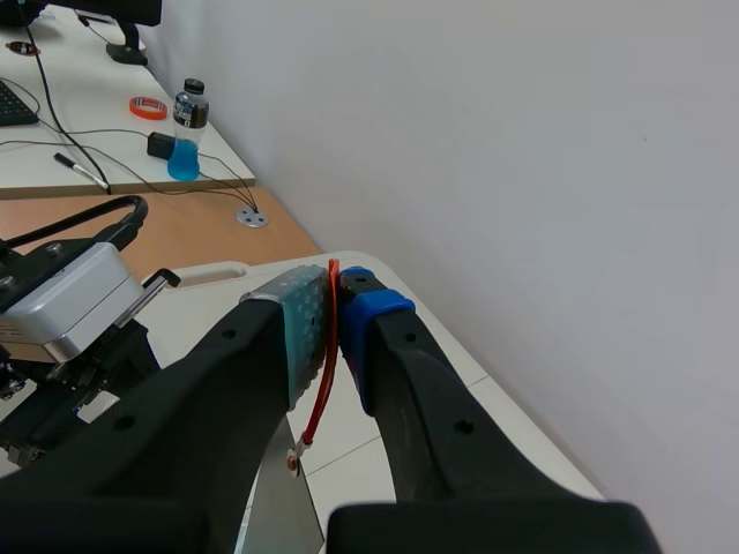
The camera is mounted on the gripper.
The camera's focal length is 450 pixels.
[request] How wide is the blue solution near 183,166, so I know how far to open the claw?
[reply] 62 mm
